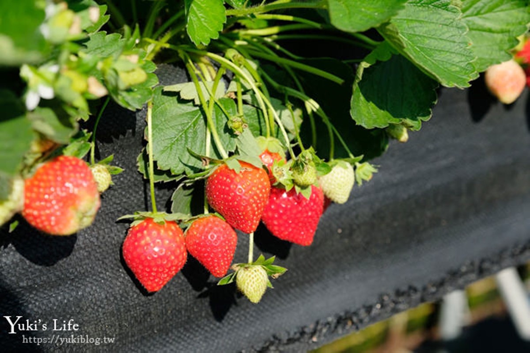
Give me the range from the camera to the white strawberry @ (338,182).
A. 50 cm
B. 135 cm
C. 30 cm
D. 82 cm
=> A. 50 cm
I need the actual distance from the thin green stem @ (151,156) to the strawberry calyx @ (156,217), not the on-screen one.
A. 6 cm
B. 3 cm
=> B. 3 cm
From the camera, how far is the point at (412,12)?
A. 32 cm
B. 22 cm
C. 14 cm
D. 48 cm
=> D. 48 cm
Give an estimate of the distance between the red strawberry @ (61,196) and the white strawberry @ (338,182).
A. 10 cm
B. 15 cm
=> B. 15 cm
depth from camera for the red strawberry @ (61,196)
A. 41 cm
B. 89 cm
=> A. 41 cm
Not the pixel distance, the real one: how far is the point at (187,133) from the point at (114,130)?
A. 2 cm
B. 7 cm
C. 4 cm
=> C. 4 cm
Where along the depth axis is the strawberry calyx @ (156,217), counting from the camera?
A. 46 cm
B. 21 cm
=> A. 46 cm
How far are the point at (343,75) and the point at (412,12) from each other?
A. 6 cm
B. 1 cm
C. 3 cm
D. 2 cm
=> A. 6 cm
